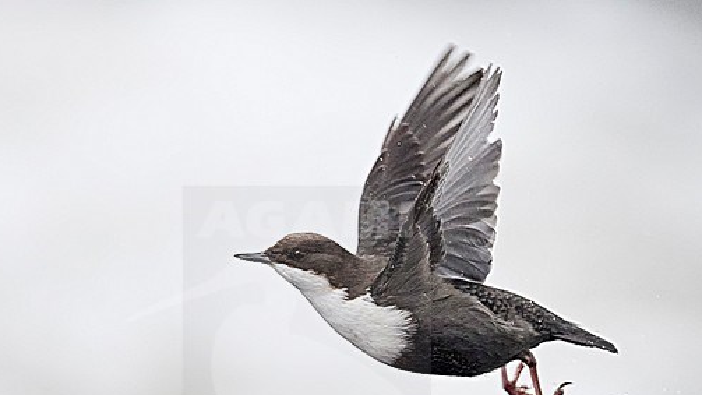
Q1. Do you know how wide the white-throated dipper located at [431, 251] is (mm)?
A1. 142

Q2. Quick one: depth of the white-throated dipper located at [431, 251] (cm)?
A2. 78.4

